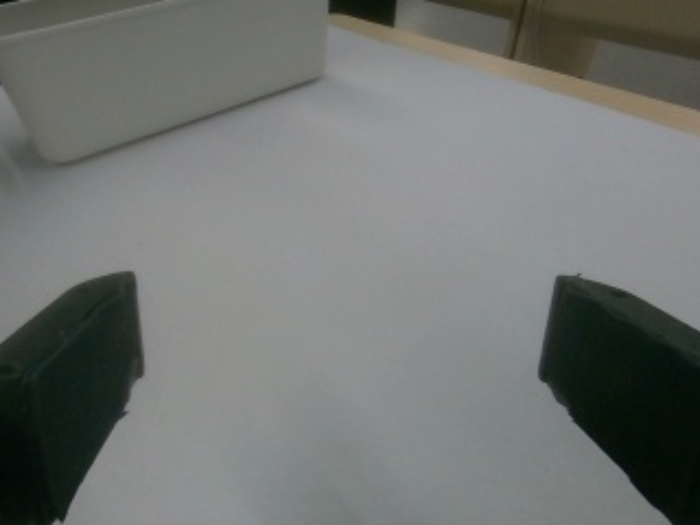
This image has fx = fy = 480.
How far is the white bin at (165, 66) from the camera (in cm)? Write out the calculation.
Real size ~ 25.1 cm
Edge pixels: (1, 82), (309, 82)
Size in the image = 309 - 1 = 308 px
Depth = focal length * real size / size in the image = 480 * 25.1 / 308 = 39.1 cm
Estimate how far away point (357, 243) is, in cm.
27.6
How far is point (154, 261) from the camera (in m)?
0.276
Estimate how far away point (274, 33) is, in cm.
40.0
